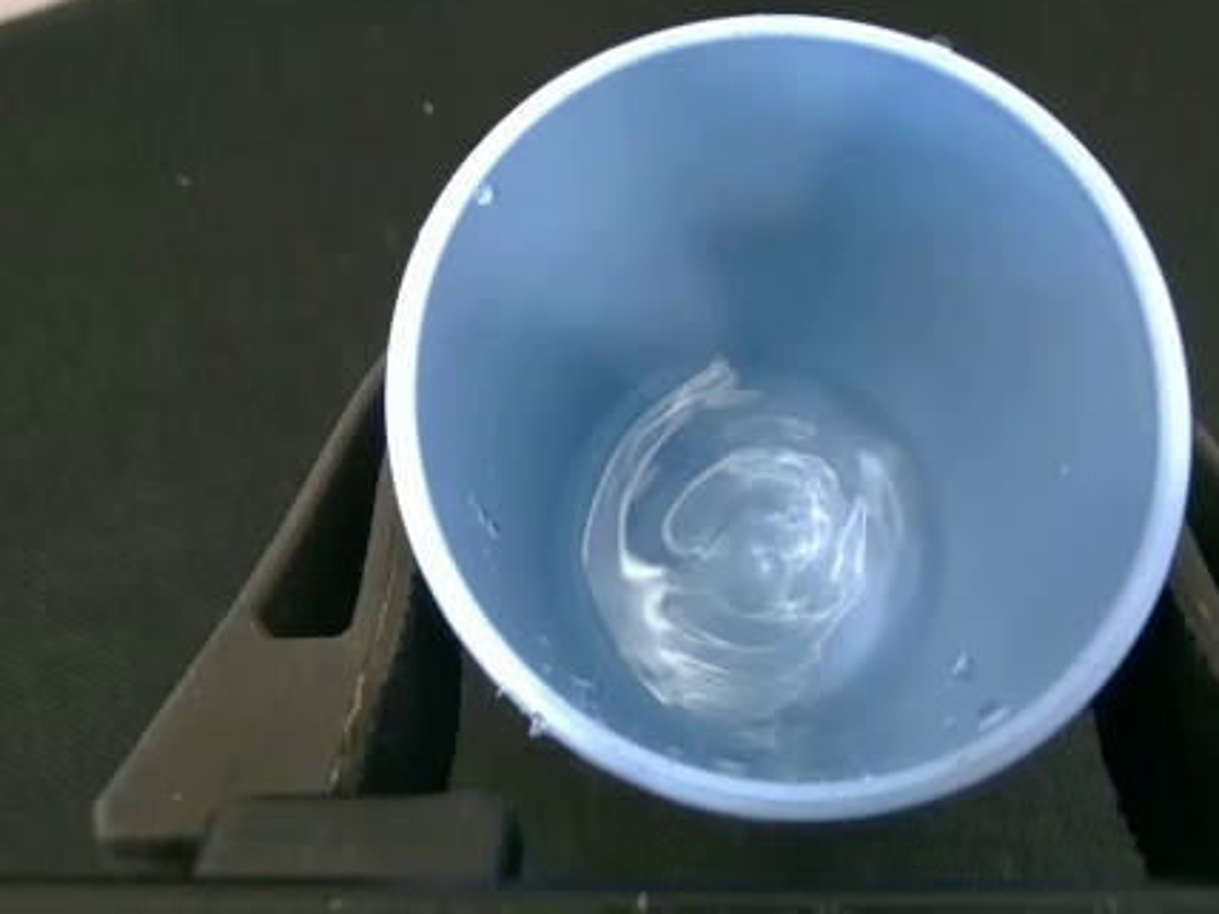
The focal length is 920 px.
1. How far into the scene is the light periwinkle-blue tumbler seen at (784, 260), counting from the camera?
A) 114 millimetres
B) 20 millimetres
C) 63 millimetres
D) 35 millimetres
A
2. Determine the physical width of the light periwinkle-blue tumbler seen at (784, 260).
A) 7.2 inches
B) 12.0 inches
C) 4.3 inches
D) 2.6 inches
D
